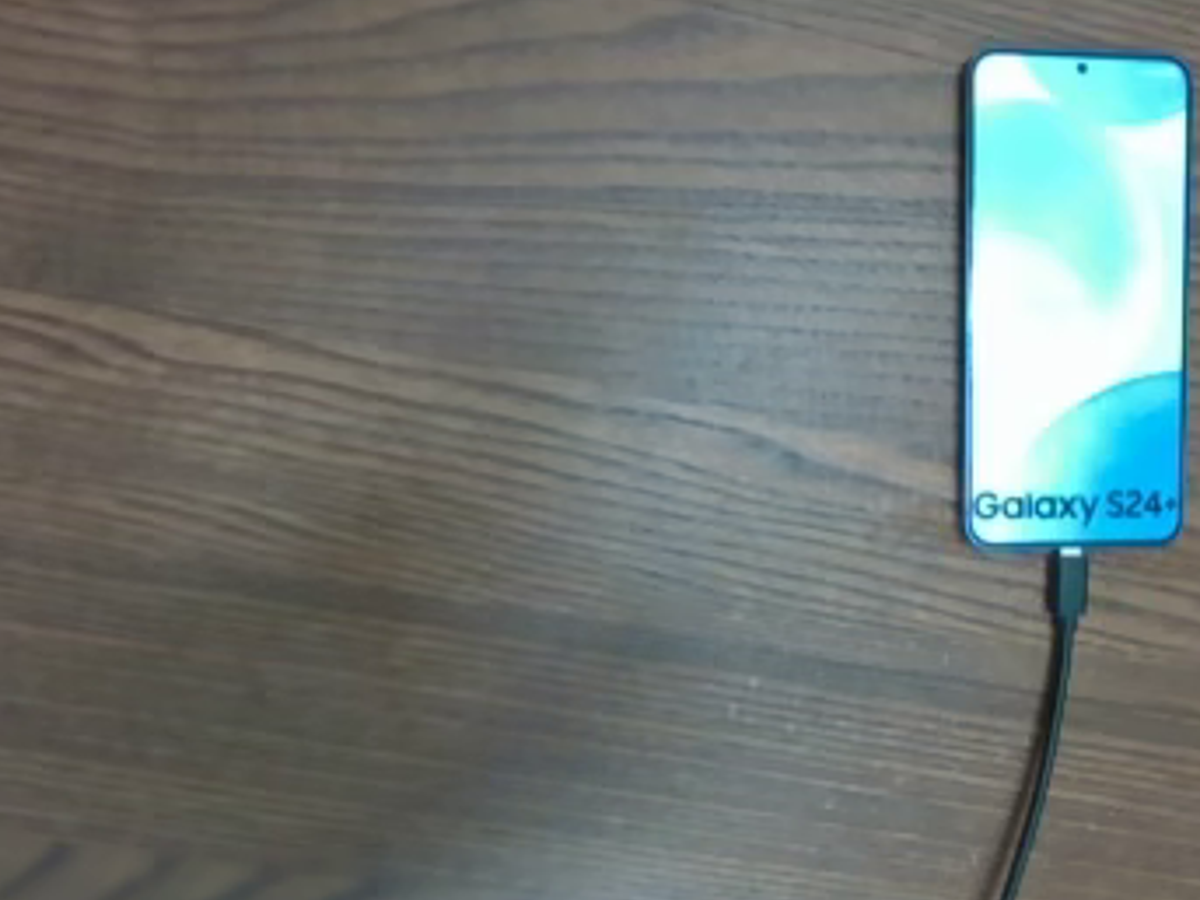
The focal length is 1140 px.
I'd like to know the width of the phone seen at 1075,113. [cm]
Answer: 7.4cm
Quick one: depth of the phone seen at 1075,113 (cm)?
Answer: 36.0cm
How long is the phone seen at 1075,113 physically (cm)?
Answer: 15.6cm
